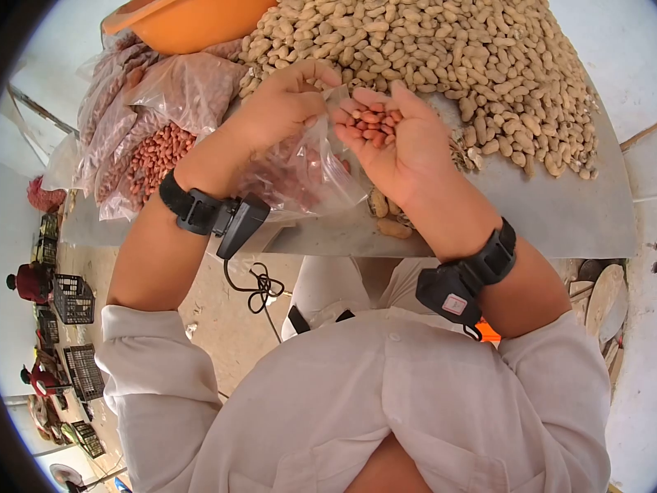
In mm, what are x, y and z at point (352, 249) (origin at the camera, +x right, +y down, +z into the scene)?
(28, 4, 289)

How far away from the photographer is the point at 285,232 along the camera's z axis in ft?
1.013

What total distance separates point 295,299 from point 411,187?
44.4 centimetres

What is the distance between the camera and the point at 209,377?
8.67 inches

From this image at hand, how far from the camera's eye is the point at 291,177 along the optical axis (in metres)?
0.303

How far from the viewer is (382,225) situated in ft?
0.909

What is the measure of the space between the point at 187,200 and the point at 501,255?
26.3 cm

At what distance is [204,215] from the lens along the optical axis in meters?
0.199

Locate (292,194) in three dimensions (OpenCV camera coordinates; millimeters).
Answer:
(-45, -64, 305)

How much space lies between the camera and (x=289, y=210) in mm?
290

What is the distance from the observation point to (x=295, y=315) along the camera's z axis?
1.785 feet

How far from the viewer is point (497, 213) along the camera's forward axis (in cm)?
18.2

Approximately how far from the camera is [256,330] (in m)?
1.138

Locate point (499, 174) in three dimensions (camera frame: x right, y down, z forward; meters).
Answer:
(0.223, -0.097, 0.266)

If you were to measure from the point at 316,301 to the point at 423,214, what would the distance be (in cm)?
38.7
